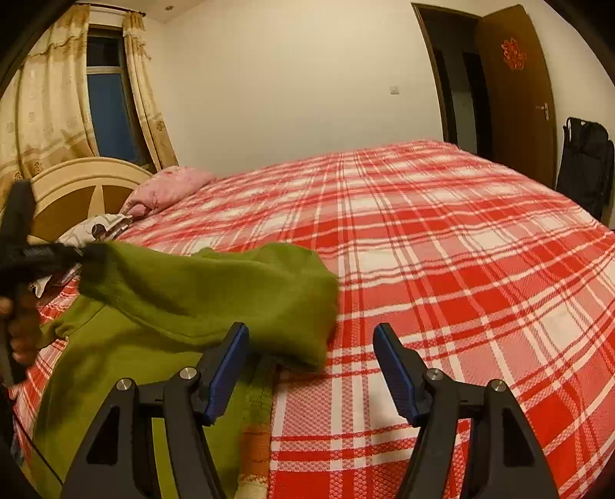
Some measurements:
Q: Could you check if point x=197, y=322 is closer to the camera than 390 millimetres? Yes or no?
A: Yes.
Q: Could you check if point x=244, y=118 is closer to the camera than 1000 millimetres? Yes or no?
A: No.
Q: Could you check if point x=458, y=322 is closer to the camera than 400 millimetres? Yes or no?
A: Yes.
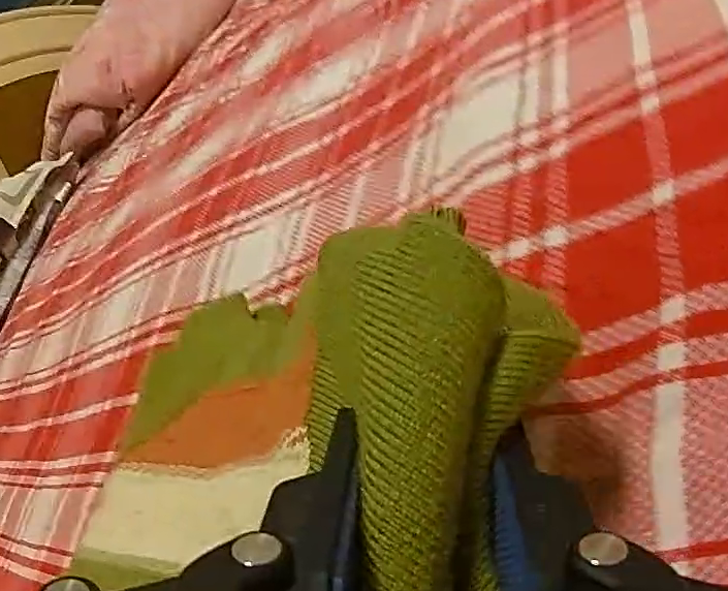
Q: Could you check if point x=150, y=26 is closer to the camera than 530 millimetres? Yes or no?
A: No.
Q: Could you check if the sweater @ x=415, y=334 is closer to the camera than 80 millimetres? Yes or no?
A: No.
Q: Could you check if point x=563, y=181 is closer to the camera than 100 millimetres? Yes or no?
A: No.
